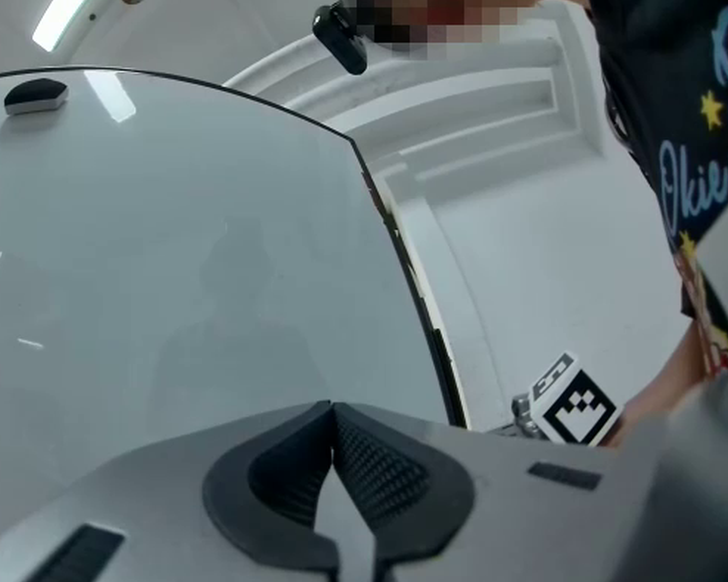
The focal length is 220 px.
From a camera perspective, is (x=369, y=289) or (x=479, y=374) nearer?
(x=369, y=289)

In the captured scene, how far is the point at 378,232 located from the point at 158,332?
1.265ft

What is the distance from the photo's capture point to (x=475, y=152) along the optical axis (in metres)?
0.82

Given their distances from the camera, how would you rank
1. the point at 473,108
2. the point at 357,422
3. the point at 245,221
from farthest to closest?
the point at 473,108 → the point at 245,221 → the point at 357,422

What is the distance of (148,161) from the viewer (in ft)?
0.59

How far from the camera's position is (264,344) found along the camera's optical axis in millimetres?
207

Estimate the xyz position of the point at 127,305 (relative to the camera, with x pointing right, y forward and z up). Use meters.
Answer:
(-0.206, 0.131, -0.013)

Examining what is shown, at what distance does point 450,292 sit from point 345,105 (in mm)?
779

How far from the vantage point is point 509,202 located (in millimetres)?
741

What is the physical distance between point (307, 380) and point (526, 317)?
71.3 centimetres

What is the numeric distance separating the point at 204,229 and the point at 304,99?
76.2 centimetres

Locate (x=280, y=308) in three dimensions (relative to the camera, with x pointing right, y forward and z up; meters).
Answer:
(-0.092, 0.235, -0.020)

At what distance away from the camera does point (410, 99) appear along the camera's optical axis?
2.440 feet

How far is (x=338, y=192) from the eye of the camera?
40.5 cm

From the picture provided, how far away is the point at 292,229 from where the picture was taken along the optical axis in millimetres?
293

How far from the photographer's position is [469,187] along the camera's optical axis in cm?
78.2

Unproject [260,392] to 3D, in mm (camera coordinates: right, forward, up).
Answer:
(-96, 184, -97)

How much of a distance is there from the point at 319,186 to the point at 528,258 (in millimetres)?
714

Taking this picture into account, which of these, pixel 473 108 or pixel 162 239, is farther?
pixel 473 108

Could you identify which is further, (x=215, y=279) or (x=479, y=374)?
(x=479, y=374)

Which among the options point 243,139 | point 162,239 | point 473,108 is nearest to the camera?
point 162,239

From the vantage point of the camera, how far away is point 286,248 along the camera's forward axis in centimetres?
27.4

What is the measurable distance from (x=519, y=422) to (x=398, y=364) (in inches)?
6.81
